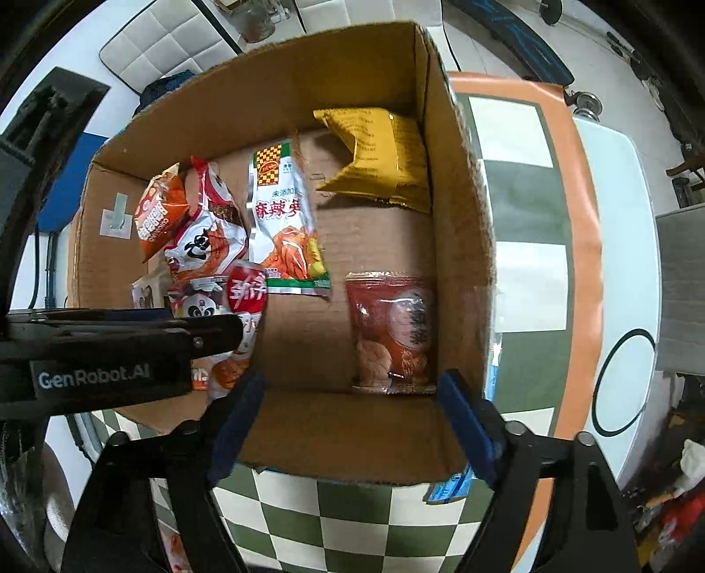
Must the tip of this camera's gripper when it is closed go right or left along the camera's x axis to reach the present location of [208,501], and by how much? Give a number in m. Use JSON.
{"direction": "left", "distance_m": 0.034}

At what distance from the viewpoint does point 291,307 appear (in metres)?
0.22

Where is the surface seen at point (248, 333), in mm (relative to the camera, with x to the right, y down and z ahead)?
(-75, 26, 192)

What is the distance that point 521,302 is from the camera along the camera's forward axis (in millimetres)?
185

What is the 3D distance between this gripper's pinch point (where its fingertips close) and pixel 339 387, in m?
0.09

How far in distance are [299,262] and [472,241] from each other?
134 mm

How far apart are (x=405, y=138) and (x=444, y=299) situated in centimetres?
11.4

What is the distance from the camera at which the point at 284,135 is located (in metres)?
0.20

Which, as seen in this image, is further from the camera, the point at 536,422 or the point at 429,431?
the point at 536,422

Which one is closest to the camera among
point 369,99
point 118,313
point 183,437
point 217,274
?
point 183,437

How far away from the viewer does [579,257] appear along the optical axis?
0.17 metres

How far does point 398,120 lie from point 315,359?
195 millimetres

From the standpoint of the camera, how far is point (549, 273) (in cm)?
17.9

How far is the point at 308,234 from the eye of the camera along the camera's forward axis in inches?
7.77

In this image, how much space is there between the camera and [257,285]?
19.1 cm

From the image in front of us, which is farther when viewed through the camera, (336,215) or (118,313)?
(336,215)

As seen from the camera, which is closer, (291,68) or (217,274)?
(291,68)

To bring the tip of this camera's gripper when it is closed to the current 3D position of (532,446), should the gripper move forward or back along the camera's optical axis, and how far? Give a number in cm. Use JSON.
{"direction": "back", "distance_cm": 7.1}

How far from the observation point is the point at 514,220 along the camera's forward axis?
183 millimetres

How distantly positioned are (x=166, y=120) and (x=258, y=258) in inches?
5.98

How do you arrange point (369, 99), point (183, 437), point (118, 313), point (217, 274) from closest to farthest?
point (183, 437) < point (118, 313) < point (369, 99) < point (217, 274)

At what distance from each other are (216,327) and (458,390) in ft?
0.34

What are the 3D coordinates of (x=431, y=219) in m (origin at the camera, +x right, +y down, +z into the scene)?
(0.060, -0.059, 0.191)

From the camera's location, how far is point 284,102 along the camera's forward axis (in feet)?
0.53

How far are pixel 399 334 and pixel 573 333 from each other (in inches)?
6.24

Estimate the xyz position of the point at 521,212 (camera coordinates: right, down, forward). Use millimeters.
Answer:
(139, -70, 181)

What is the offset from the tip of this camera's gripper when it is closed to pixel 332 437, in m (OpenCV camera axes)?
(-0.011, 0.042, 0.011)
